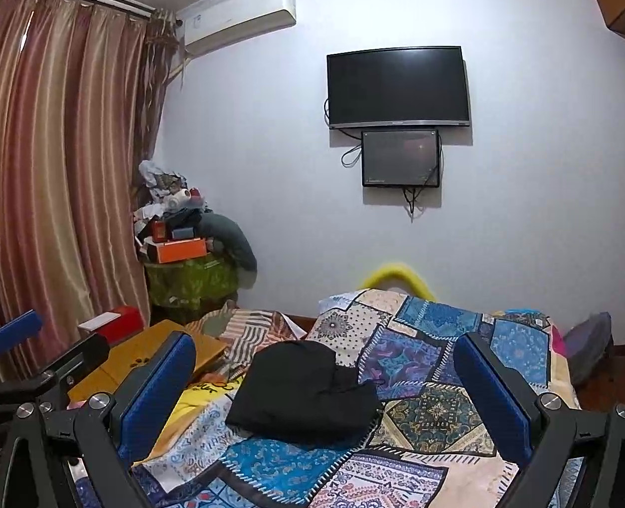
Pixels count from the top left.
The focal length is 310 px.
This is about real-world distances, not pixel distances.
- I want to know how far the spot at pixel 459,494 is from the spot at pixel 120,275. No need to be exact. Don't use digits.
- Six feet.
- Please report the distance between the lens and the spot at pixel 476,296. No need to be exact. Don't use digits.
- Five feet.
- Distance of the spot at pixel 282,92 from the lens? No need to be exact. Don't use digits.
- Five feet.
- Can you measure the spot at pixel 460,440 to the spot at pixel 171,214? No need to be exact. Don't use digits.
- Five feet.
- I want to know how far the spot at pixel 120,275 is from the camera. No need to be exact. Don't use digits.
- Five feet.
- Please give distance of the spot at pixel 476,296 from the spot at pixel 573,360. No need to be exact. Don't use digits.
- Two feet.
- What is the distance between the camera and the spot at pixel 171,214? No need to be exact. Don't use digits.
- Five feet.
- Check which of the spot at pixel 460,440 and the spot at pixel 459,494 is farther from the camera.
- The spot at pixel 460,440.
